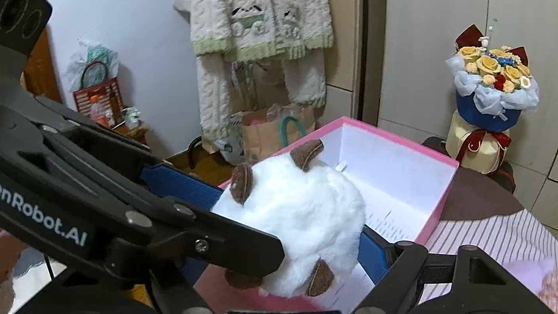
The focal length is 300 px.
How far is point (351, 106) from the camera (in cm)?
127.7
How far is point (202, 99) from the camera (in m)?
1.034
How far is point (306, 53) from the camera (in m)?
1.169
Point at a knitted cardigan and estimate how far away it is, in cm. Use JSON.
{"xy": [260, 2], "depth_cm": 88.8}
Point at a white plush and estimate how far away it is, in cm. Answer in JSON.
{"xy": [314, 209], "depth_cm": 12.3}
